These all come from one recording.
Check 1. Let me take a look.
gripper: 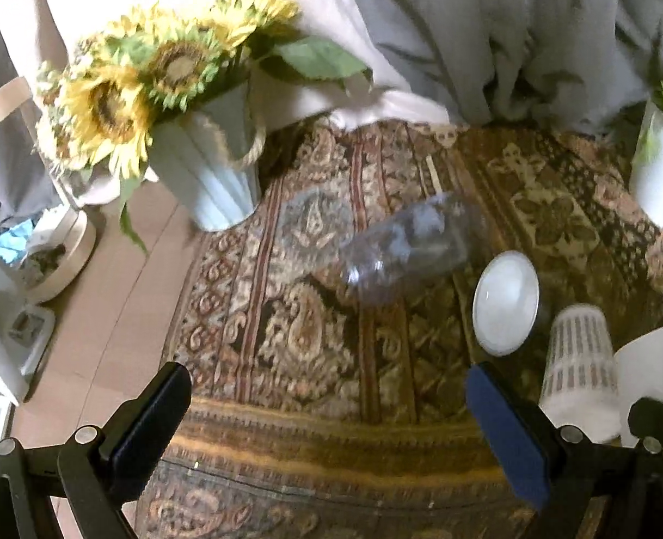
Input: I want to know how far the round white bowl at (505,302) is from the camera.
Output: It's 9.2 inches away.
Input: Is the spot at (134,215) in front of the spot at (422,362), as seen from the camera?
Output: no
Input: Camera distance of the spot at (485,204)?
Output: I'd say 14.0 inches.
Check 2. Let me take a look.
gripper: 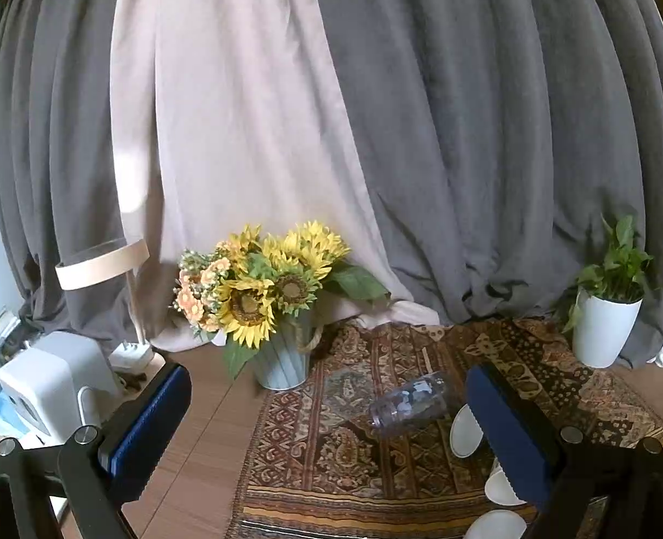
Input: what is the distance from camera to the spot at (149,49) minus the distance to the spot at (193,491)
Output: 5.1 inches behind.
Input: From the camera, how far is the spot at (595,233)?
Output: Its depth is about 20.2 inches.
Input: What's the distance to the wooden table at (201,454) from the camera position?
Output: The wooden table at (201,454) sits about 16.3 inches away.
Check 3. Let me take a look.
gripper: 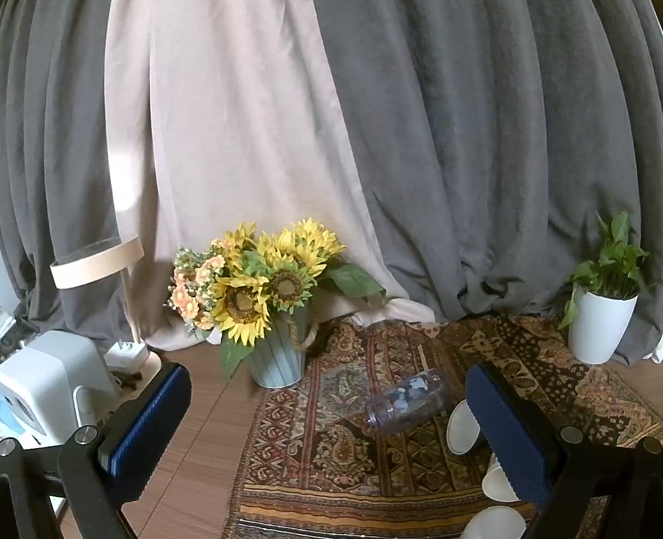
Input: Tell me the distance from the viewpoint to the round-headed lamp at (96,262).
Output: Roughly 16.3 inches from the viewpoint.
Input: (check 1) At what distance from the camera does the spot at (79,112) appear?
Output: Somewhere near 7.4 inches.
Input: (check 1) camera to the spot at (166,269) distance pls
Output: Roughly 14.4 inches.
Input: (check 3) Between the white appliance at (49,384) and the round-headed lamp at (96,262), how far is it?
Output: It comes to 7.8 inches.
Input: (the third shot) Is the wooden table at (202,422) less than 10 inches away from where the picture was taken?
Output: no
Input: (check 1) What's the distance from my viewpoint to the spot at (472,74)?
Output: Estimated at 13.1 inches.
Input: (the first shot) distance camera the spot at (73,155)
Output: Roughly 8.2 inches.
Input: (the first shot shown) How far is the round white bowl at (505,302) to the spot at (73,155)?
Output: It's about 14.7 inches.
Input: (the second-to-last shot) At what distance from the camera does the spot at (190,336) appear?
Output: 28.1 inches from the camera.
